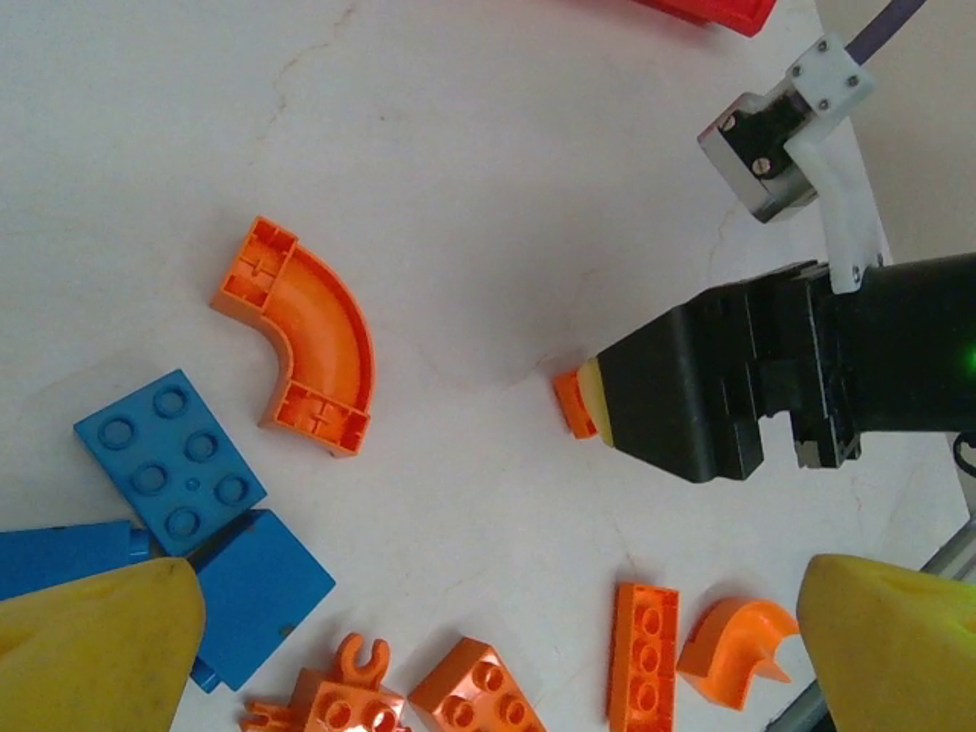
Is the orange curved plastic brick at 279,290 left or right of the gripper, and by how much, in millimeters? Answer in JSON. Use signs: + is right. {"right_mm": -76}
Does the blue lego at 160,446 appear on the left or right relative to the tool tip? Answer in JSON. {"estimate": "left"}
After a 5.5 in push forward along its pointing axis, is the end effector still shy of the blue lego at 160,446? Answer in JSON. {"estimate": false}
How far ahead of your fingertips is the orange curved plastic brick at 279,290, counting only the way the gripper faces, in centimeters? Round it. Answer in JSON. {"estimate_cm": 13}
